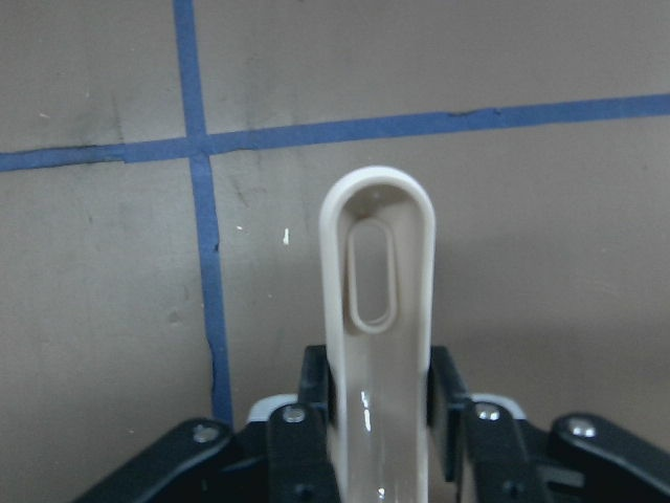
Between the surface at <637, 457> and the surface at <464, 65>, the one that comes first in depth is the surface at <637, 457>.
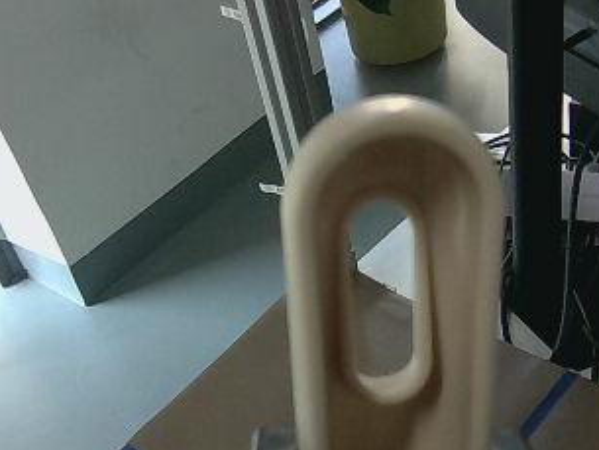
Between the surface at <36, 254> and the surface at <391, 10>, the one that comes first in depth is the surface at <36, 254>.
